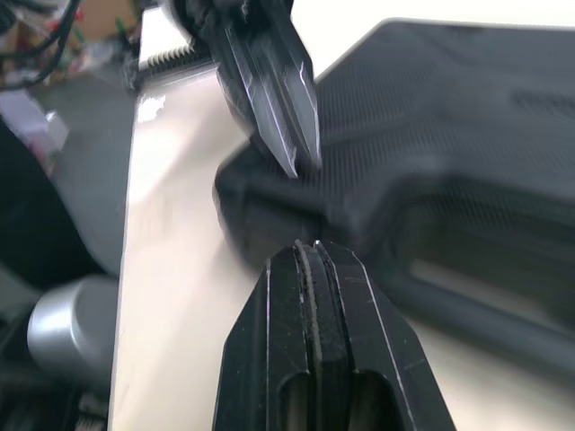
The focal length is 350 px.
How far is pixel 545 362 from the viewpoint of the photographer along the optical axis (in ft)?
0.321

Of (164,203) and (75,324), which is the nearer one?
(164,203)

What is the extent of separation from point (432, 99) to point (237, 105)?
8.5cm

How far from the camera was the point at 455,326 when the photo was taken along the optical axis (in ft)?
0.358

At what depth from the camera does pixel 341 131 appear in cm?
13.9

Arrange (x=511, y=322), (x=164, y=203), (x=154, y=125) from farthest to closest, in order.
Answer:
(x=154, y=125) > (x=164, y=203) > (x=511, y=322)

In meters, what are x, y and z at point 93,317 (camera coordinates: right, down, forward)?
(-0.174, 0.092, 0.318)

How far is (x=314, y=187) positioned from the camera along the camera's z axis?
120 mm

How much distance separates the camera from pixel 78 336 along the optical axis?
0.987 ft

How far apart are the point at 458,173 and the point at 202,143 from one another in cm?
19.2

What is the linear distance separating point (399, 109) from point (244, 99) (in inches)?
2.60

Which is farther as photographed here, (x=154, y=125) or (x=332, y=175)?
(x=154, y=125)

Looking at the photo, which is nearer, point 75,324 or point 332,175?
point 332,175

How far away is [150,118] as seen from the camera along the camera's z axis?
30.1 cm

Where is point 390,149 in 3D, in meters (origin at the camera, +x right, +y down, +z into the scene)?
(0.039, -0.024, 0.129)

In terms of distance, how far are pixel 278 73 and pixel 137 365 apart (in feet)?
0.431

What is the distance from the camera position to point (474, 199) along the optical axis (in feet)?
0.375

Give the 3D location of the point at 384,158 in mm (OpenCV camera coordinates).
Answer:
(35, -21, 126)

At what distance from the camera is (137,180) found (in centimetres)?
23.7

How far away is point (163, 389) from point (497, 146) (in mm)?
157

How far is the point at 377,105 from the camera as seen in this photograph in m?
0.152

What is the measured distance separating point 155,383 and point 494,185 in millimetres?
146

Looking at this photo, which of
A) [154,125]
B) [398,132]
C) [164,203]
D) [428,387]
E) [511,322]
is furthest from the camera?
[154,125]
